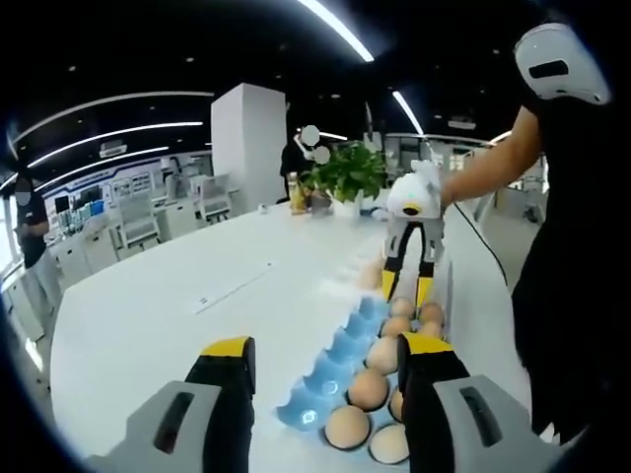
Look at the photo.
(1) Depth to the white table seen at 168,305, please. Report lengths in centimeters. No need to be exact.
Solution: 34
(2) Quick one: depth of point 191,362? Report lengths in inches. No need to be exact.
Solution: 9
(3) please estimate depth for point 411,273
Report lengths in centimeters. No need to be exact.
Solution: 40
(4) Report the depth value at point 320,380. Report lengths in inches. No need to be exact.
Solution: 8
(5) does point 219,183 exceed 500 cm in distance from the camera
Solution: No.
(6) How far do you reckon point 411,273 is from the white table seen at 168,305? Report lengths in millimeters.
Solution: 522
